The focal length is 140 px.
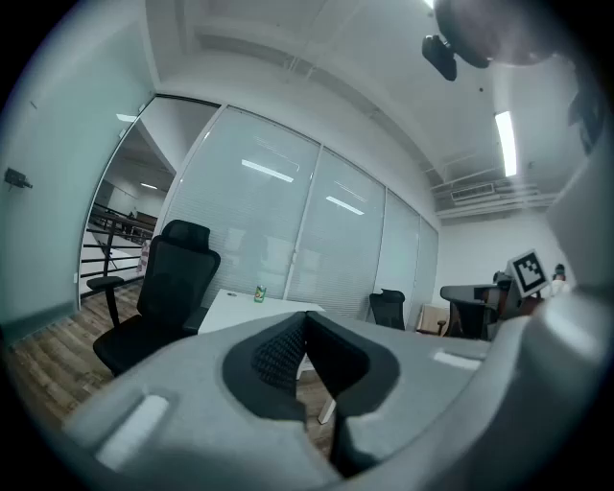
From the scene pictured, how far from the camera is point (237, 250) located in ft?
3.477

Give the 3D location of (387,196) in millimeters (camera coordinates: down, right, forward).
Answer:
(-692, 1138, 1865)

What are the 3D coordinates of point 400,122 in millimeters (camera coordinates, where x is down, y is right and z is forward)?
(-2077, 1576, 1762)

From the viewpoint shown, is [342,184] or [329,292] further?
[342,184]

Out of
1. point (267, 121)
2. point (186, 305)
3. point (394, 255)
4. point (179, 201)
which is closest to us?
point (186, 305)

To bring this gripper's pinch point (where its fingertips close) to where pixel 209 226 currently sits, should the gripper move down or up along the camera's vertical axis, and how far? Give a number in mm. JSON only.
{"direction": "up", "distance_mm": 187}

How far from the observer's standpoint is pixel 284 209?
1.229 m

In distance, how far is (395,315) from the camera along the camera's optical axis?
1469 mm

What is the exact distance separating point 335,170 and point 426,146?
223.0cm

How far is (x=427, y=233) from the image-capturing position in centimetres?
242.5

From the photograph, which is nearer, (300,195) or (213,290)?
(213,290)

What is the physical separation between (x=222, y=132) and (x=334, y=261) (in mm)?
1626

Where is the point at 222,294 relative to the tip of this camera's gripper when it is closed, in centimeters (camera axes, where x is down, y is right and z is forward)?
(27.5, -56.1, 72.0)

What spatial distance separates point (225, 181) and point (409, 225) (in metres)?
2.573

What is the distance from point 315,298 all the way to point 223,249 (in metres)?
0.908

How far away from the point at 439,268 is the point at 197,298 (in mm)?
4291

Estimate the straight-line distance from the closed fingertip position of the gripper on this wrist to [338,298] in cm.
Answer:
144.3

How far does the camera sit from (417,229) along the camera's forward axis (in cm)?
223.4

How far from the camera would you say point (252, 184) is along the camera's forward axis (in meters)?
1.120

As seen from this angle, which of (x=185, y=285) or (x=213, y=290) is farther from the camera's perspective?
(x=213, y=290)

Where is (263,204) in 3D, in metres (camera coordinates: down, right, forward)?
(-0.330, -0.368, 1.154)

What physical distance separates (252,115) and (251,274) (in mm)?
1547

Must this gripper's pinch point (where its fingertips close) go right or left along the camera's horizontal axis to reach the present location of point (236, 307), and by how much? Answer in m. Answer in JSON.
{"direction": "left", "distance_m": 0.400}

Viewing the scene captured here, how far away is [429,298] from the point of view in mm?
2432

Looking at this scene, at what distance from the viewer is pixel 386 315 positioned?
4.733 ft

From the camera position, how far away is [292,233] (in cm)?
124.9

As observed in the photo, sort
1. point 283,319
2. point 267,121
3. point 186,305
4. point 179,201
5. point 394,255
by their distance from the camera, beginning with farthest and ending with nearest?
point 394,255 → point 267,121 → point 179,201 → point 186,305 → point 283,319
